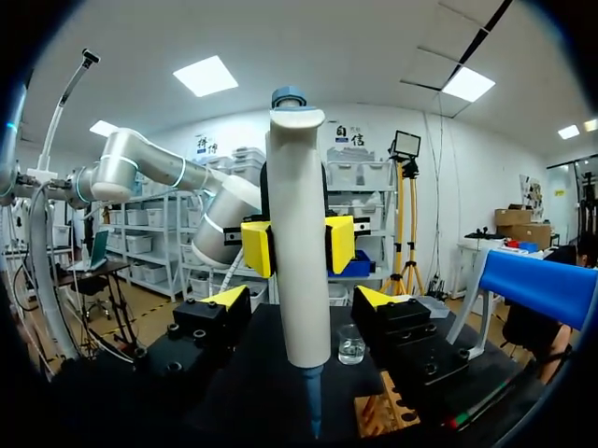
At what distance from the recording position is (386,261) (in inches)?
80.86

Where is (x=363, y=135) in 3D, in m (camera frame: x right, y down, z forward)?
(0.782, -1.060, 2.289)

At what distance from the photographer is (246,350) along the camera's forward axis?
1.295 ft

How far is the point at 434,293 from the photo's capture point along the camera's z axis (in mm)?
2065

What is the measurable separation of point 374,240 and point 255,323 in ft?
6.45

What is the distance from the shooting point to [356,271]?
5.547 ft

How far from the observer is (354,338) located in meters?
0.37

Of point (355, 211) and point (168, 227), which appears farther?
point (168, 227)

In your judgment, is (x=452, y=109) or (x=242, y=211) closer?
(x=242, y=211)

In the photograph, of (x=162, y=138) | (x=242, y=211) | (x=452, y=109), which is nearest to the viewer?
(x=242, y=211)

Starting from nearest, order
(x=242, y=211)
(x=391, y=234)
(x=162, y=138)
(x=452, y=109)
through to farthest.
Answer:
(x=242, y=211)
(x=391, y=234)
(x=452, y=109)
(x=162, y=138)

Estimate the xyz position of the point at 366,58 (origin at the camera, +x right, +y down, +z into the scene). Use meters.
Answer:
(0.631, -1.584, 1.392)

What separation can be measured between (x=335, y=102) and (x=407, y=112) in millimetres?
1053

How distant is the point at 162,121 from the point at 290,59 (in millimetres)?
2347

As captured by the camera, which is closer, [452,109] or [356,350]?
[356,350]

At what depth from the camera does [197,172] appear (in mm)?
564

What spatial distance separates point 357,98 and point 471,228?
2.46 m

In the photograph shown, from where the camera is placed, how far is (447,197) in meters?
2.16

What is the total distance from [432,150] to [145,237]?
4.37 meters

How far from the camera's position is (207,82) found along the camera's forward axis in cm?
165.7

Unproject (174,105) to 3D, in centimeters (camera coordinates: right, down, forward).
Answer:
(-181.6, -158.8, 200.2)

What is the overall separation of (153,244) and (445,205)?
4.47 m

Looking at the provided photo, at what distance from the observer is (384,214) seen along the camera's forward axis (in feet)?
6.92
